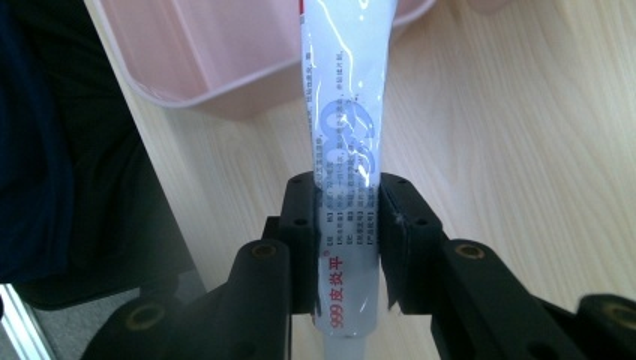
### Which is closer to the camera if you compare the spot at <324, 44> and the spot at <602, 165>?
spot at <324, 44>

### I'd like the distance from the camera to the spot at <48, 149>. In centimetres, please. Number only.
31.5

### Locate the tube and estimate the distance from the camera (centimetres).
<345, 135>, 8.9cm

